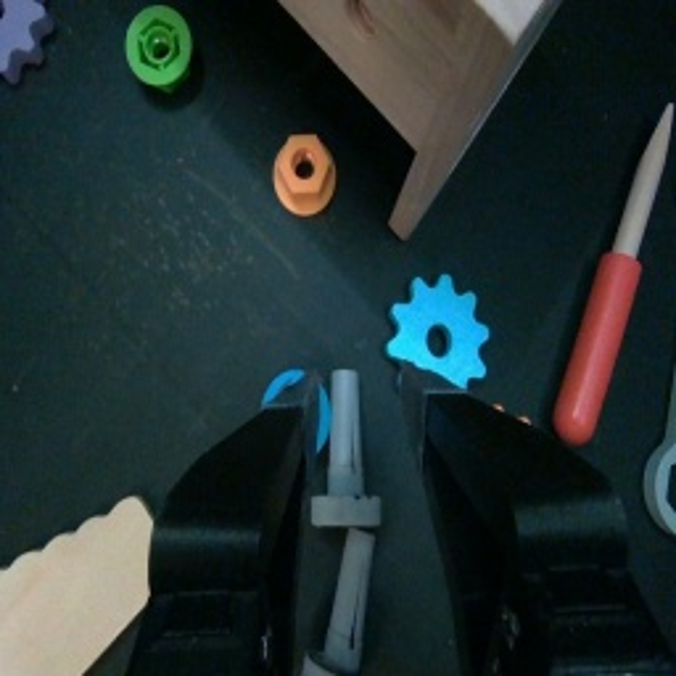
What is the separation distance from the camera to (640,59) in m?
0.256

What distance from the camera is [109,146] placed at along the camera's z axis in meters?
0.238

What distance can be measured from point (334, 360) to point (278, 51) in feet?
0.472

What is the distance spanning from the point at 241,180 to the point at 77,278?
100mm

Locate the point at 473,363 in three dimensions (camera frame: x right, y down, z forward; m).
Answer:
(0.073, 0.011, 0.225)

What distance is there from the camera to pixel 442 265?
23.7 cm

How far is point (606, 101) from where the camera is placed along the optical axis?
9.94 inches

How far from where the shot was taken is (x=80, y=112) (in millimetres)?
240

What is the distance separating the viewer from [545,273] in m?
0.239

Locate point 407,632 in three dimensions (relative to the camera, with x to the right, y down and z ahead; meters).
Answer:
(0.035, 0.116, 0.214)

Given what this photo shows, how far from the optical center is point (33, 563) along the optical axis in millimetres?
209

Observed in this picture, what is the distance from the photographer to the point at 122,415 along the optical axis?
0.221 metres

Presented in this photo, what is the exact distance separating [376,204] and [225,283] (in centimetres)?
9.2

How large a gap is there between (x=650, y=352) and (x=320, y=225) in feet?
0.647

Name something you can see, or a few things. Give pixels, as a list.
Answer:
- blue gear [439, 328]
- orange nut [302, 172]
